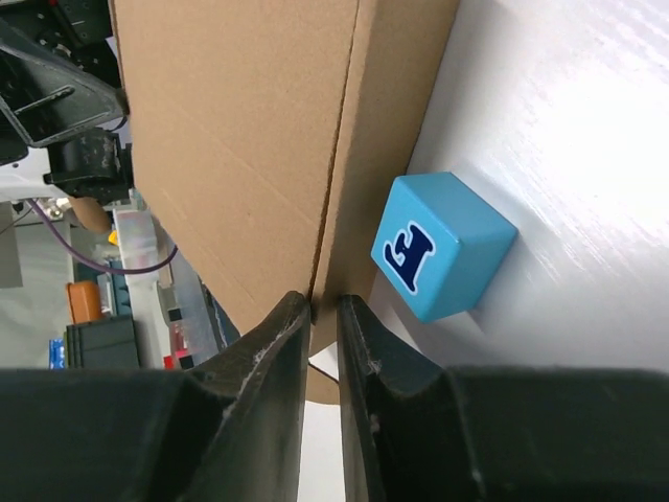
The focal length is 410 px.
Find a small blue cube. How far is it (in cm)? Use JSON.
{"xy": [444, 246], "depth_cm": 9.8}
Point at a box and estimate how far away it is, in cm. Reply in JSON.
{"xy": [240, 136], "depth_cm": 15.3}
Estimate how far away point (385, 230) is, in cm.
11.8
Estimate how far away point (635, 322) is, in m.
0.080
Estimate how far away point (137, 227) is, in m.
0.926
